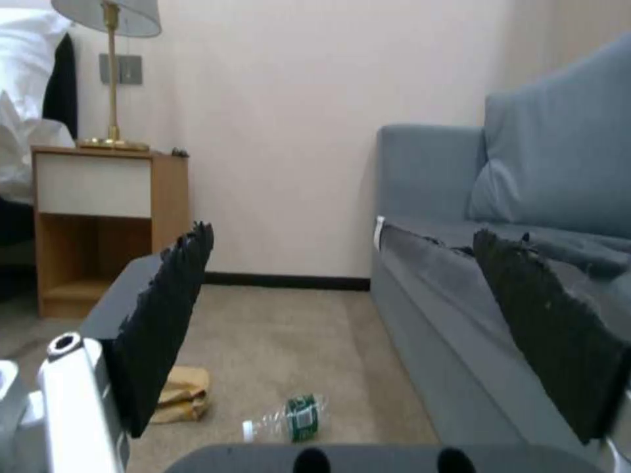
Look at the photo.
The bottle at [290, 416] — depth? (Unit: cm)
Answer:
around 64.7 cm
Depth estimate for the point at [246, 309], please. (Unit: cm)
Answer:
around 124.8 cm
Camera distance of the point at [233, 276]? (Unit: cm)
Answer:
around 147.1 cm
Am I right that the point at [290, 364] is closer to the camera than the point at [321, 22], or not? Answer yes or no.
Answer:
yes
Checking: how far is the point at [290, 364] from the bottle at [290, 416]? (Unit: cm)
Answer:
around 26.2 cm
